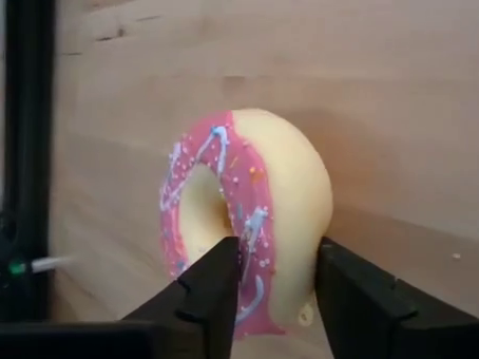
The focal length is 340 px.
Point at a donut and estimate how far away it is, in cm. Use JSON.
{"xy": [246, 189], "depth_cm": 9.8}
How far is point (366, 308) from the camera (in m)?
0.068
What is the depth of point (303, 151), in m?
0.101
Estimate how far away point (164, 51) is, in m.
0.192
